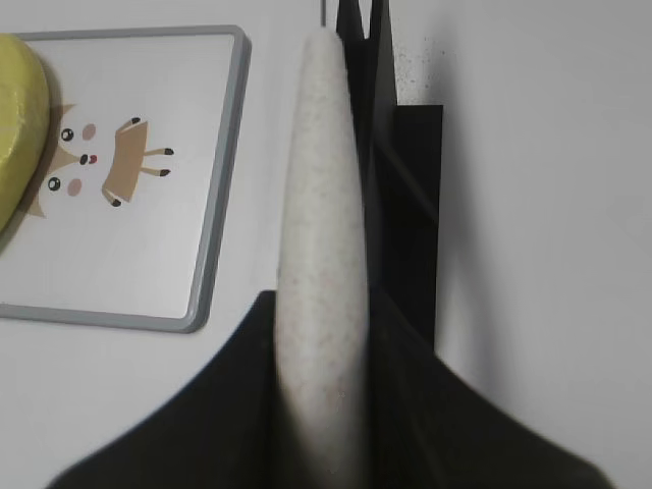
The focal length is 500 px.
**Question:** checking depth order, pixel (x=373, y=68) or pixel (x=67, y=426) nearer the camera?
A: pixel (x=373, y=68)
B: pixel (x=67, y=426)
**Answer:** A

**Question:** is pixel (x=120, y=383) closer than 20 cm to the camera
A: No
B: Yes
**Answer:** A

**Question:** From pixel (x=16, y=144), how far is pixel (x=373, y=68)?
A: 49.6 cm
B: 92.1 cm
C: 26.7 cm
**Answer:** C

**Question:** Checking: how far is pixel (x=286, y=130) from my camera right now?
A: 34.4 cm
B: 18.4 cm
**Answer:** A

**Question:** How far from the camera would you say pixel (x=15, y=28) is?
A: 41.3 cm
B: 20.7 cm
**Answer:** A

